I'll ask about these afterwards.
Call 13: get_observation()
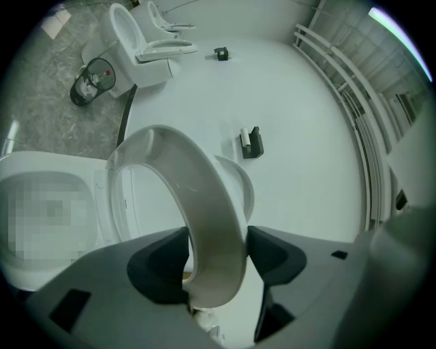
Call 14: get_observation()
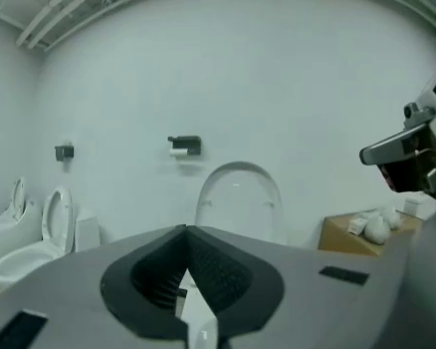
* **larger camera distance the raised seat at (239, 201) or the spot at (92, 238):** spot at (92, 238)
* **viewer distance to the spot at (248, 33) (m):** 0.78
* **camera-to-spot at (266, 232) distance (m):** 0.65
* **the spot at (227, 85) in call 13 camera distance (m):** 0.73
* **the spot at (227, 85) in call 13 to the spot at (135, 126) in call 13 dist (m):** 0.87
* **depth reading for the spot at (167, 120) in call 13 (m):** 0.69
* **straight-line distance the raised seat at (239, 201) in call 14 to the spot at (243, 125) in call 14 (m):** 0.44
